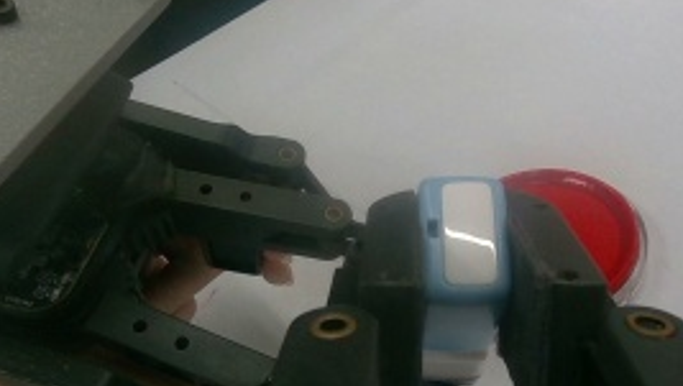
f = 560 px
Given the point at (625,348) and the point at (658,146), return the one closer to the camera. The point at (625,348)
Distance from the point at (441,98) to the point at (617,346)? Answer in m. Around 0.279 m
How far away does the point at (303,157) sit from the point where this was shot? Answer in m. Around 0.155 m
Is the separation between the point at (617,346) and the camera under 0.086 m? Yes
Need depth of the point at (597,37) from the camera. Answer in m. Around 0.320 m
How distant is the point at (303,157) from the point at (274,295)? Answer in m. Around 0.122 m
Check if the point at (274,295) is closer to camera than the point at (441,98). Yes
